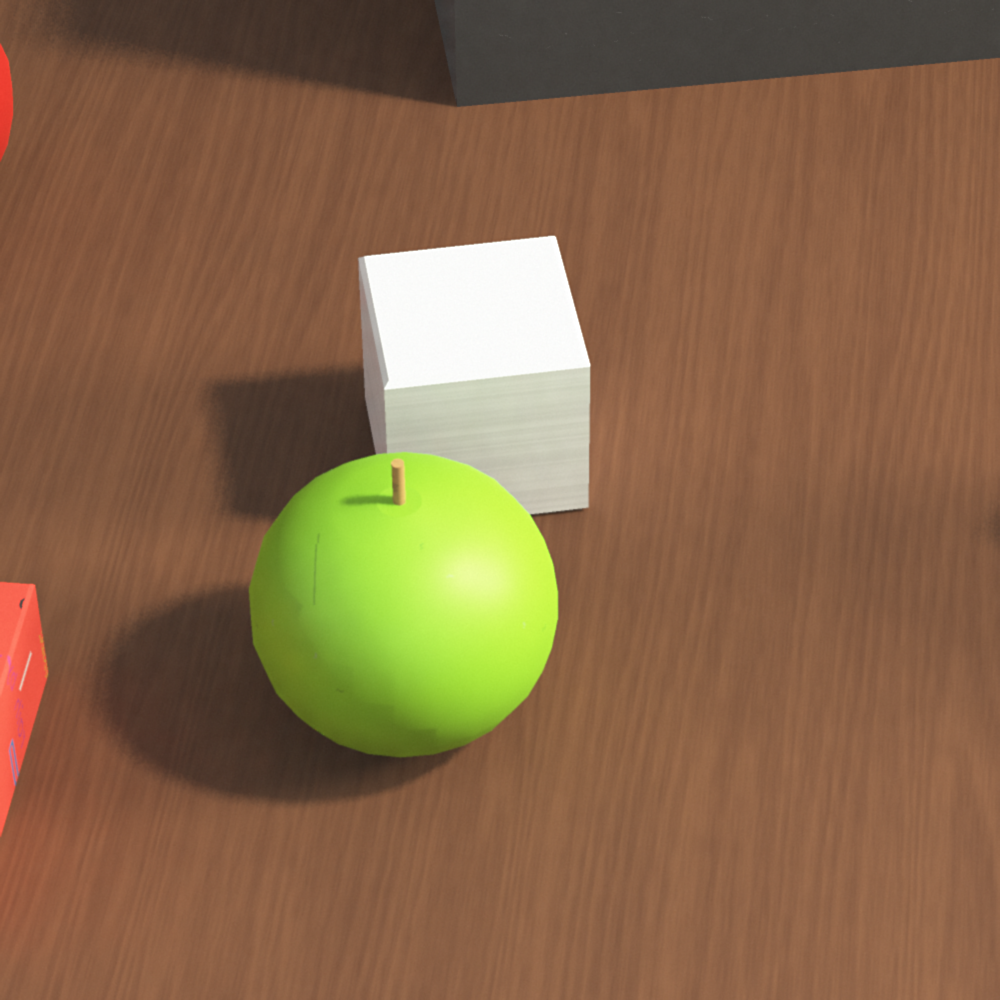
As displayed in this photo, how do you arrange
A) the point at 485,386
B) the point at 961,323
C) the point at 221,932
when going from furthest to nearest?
1. the point at 961,323
2. the point at 485,386
3. the point at 221,932

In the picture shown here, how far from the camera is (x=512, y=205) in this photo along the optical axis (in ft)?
2.604

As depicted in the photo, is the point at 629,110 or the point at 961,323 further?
the point at 629,110

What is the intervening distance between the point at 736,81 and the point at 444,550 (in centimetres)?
24.0

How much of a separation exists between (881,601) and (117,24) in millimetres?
277

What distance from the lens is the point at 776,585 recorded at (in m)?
0.699

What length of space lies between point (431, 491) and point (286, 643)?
0.134 feet

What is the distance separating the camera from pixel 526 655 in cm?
64.1

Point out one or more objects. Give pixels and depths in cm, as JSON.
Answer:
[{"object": "cube", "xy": [480, 365], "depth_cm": 68.6}]

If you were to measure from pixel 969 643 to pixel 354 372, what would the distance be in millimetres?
158

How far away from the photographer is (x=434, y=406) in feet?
2.257

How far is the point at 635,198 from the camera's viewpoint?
795 mm

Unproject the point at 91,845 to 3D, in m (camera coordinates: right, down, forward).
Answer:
(-0.081, 0.068, 0.649)

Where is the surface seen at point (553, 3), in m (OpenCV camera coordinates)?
(0.013, -0.122, 0.805)

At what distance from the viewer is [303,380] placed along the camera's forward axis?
74.8cm

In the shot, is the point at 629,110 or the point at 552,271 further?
the point at 629,110

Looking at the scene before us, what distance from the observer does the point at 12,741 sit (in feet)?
2.146

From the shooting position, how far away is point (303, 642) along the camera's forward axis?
63.3 centimetres
